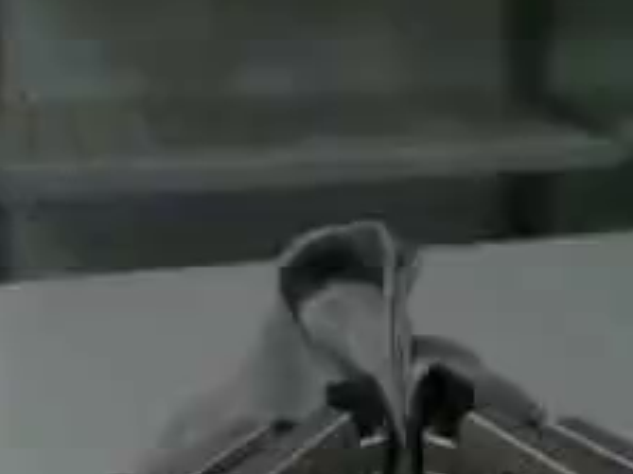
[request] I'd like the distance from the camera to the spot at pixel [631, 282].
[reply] Depth: 67.1 cm.
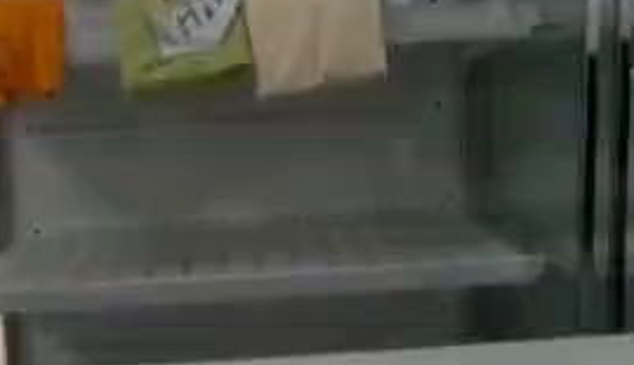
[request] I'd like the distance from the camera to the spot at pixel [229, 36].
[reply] Depth: 111.8 cm.
